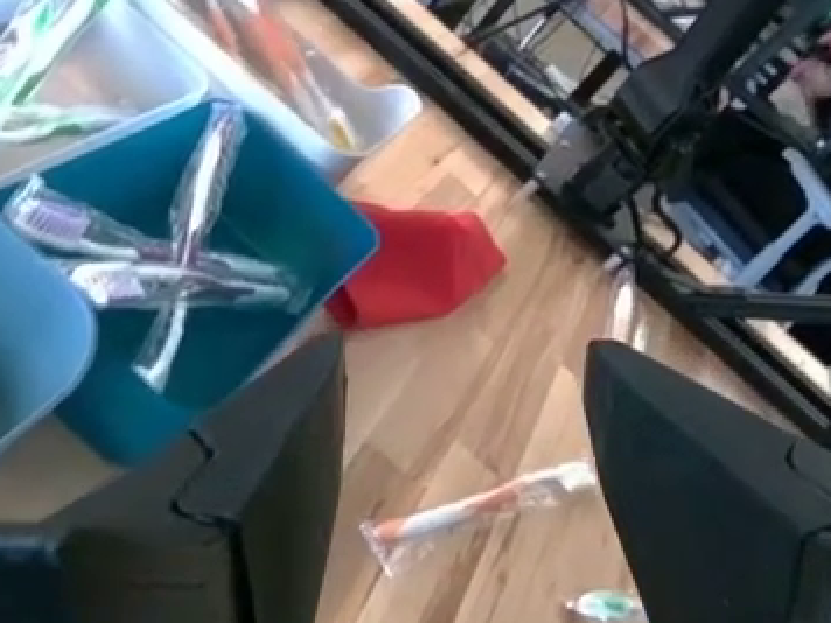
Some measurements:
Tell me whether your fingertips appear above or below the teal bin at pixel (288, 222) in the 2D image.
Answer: The fingertips appear below the teal bin at pixel (288, 222) in the 2D image.
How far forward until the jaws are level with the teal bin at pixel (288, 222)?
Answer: Roughly 33.1 centimeters.
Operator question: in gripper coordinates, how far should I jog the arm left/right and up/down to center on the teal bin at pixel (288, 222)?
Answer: Move the gripper 7.5 centimeters to the left and 8.4 centimeters down.
